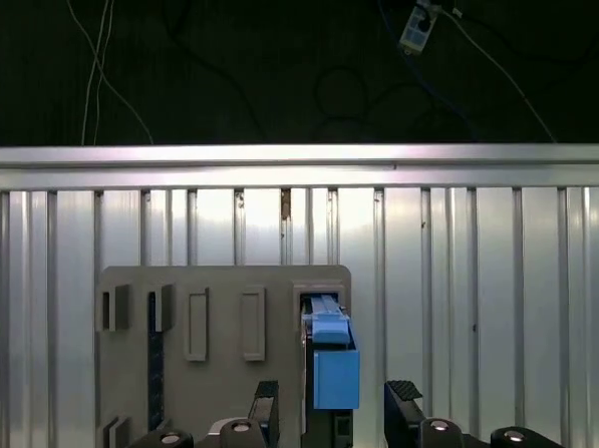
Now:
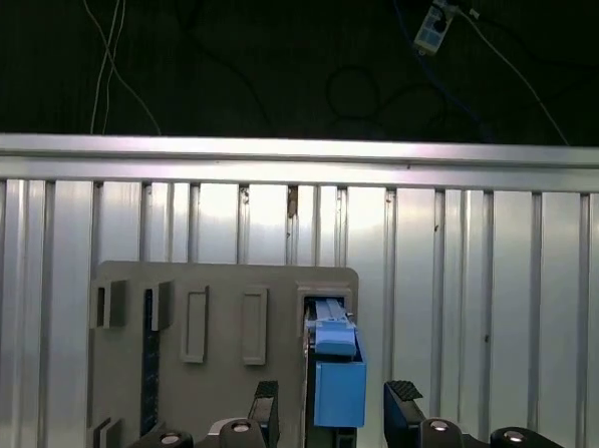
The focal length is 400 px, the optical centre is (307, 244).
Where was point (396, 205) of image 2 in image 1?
[385, 204]
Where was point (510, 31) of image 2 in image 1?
[492, 29]
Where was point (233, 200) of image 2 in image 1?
[229, 205]
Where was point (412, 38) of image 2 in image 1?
[398, 38]
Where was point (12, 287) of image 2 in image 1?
[18, 295]
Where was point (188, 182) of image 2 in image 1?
[185, 189]
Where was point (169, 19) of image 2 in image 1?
[156, 26]
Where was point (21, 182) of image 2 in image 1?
[24, 194]
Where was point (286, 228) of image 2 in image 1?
[280, 229]
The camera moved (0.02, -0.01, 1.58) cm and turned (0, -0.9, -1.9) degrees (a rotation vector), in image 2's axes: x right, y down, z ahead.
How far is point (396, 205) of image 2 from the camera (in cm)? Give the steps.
Same point in image 1: (385, 204)
Lens distortion: small
With the camera's turn undone = (385, 204) rotated by (0, 0.9, 1.9) degrees = (393, 207)
Parallax in x = 393 - 396 = -3 px, too small to triangulate
Estimated depth ~ 32.3 cm
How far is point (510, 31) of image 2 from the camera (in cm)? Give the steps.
Same point in image 1: (492, 29)
Lens distortion: small
With the camera's turn undone = (492, 29) rotated by (0, 0.9, 1.9) degrees = (507, 34)
Parallax in x = 507 - 510 = -3 px, too small to triangulate
Estimated depth ~ 114.7 cm
